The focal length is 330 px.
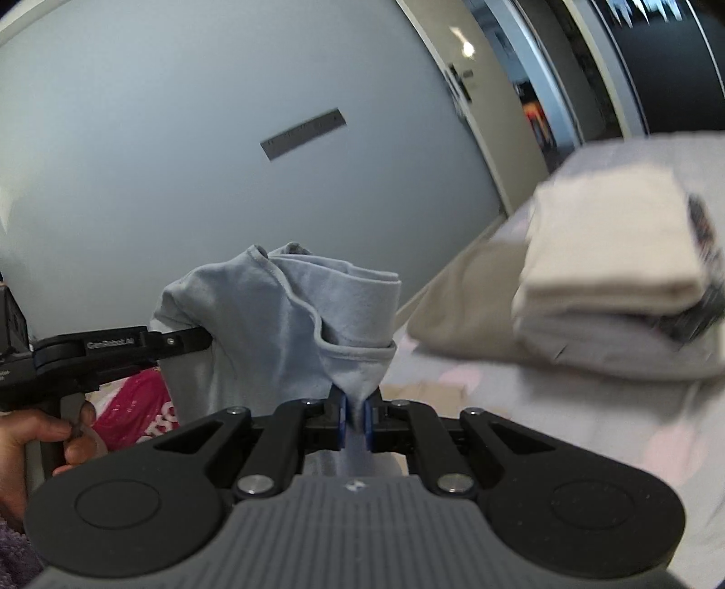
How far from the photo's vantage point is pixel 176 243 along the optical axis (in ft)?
3.73

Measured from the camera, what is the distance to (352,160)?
4.781 feet

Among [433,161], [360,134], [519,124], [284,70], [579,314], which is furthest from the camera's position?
[519,124]

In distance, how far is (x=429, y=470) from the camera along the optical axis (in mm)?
60

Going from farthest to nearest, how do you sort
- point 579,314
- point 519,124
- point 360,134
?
1. point 519,124
2. point 360,134
3. point 579,314

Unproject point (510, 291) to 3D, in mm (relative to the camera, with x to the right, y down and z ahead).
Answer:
(233, -17, 476)

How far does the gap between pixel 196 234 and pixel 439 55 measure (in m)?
1.67

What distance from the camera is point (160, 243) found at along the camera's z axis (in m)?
1.11

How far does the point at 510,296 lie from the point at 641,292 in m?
0.25

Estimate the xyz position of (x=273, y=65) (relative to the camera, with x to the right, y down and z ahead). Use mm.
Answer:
(-369, -1050, 1208)

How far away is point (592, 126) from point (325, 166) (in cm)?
343.7

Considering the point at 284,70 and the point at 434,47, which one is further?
the point at 434,47

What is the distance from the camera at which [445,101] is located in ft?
5.57

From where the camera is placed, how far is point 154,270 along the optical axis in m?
1.10

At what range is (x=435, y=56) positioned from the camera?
1.58m

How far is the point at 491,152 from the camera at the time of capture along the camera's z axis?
6.089 ft

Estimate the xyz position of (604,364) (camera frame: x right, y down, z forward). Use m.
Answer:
(0.287, 0.071, 0.312)

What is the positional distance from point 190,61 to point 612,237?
5.073 ft

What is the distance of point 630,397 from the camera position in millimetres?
296

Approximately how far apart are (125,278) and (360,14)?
1.76 meters

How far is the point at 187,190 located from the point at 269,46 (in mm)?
771

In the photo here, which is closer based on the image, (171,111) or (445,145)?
(171,111)
